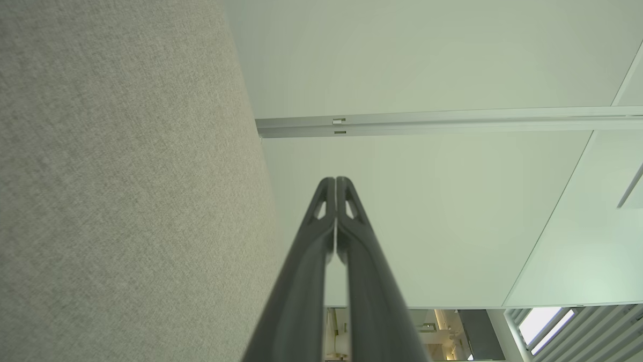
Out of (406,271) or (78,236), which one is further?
(406,271)

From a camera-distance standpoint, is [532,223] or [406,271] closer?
[532,223]

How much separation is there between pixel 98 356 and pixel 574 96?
1003mm

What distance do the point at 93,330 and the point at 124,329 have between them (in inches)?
0.90

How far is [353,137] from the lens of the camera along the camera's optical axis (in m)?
0.777

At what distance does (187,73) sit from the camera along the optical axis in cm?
23.0

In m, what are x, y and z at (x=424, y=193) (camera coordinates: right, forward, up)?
(0.354, 0.888, -0.043)

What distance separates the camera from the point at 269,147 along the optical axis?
32.39 inches

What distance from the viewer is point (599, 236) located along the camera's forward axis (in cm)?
95.4

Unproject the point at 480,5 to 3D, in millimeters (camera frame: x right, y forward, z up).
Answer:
(356, 546, 392)

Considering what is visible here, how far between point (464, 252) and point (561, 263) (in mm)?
436

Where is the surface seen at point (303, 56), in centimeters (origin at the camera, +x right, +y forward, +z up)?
(-4.4, 64.0, 31.3)

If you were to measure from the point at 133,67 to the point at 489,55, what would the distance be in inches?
28.68

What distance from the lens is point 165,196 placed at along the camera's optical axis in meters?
0.205

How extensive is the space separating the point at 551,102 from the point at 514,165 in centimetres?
21.9

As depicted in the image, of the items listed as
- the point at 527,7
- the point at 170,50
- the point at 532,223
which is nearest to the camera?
the point at 170,50

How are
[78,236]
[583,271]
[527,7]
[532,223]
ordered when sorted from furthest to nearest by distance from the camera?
[583,271], [532,223], [527,7], [78,236]

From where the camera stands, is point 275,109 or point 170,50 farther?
point 275,109

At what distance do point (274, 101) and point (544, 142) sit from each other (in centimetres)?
81.2

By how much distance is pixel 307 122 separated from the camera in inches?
29.56

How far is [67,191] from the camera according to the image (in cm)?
13.5

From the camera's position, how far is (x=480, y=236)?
39.08 inches

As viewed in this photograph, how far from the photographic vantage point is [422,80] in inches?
25.67
